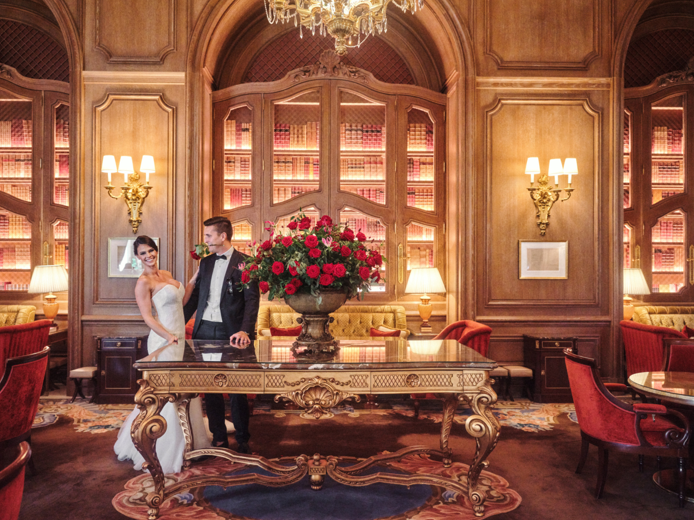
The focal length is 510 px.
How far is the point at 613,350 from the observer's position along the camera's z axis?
18.0ft

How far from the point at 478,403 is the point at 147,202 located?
4046 mm

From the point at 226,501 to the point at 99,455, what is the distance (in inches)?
50.9

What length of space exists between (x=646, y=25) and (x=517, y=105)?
2462 mm

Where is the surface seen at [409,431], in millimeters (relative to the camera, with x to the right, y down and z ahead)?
(520, 1425, 4251)

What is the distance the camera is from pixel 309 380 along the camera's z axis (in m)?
2.62

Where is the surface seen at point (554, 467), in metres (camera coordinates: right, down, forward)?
(1.40, 1.41, 3.47)

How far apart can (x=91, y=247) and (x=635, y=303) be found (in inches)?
249

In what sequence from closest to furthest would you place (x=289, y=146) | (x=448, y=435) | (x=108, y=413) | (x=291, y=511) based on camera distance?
(x=291, y=511) < (x=448, y=435) < (x=108, y=413) < (x=289, y=146)

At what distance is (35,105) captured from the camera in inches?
241

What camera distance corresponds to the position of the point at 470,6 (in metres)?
5.50

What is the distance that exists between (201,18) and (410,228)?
3.20 meters

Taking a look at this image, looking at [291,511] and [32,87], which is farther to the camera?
[32,87]

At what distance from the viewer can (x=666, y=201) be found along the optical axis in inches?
253

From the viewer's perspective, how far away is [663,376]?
3.38 metres

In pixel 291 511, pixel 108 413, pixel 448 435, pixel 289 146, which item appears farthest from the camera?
pixel 289 146

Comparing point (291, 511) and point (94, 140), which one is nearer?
point (291, 511)

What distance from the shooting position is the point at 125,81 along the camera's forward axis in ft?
17.4

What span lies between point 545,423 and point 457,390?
7.44 ft

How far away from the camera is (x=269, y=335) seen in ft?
16.9

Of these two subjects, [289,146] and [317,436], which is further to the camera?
[289,146]

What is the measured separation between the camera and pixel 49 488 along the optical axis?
9.91ft

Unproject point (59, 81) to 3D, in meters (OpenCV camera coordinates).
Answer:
(-3.47, -2.15, 6.10)
